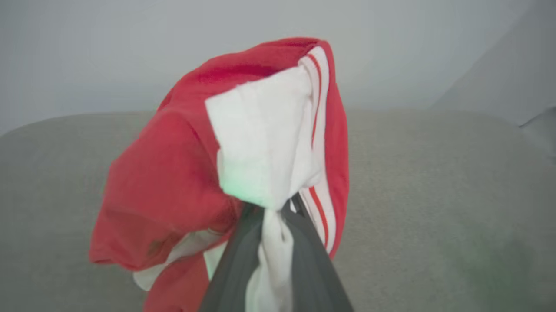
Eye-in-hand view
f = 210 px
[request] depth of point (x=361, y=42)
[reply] 43.2 centimetres
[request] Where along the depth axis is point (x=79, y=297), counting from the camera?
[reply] 18.0 centimetres
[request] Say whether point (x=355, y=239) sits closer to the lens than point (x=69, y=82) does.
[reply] yep
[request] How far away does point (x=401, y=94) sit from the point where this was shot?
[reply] 58.8 centimetres
